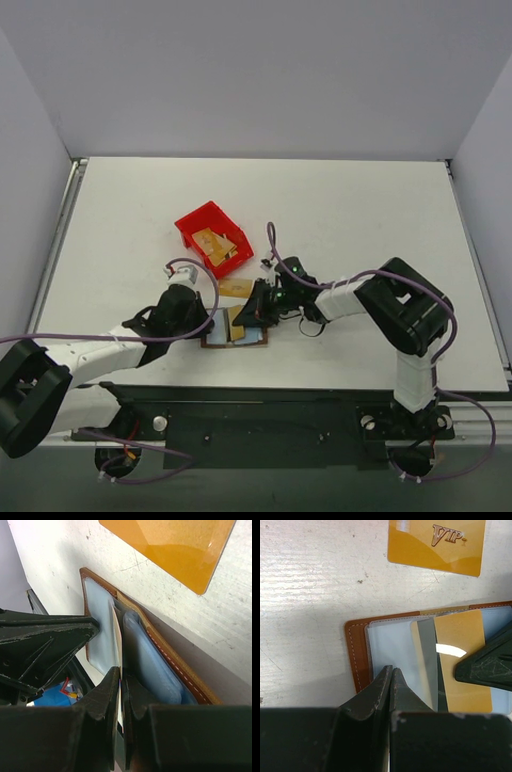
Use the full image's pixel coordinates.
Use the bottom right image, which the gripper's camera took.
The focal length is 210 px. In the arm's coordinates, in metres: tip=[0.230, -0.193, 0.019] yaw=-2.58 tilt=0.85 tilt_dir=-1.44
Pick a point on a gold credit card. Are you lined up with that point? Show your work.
Gold credit card: pixel (460, 658)
Where the gripper would land if lowered vertically: (388, 669)
Gap right in the picture ≈ 0.053 m
Gap up in the picture ≈ 0.008 m
Picture right, in the arm's axes = (cos(yaw), sin(yaw)) = (cos(-2.58), sin(-2.58)) = (-0.846, -0.533)
Picture up, in the arm's axes = (-sin(yaw), cos(yaw)) = (0.533, -0.846)
Move = gap right × picture right + gap up × picture up = 0.053 × (-0.846, -0.533) + 0.008 × (0.533, -0.846) = (-0.041, -0.035) m
Target = tip + move = (0.230, -0.193) + (-0.041, -0.035) = (0.189, -0.228) m
Length of the move = √((-0.041)² + (-0.035)²) = 0.054 m
Lined up (within 0.02 m)? 0.054 ≥ 0.02, so no
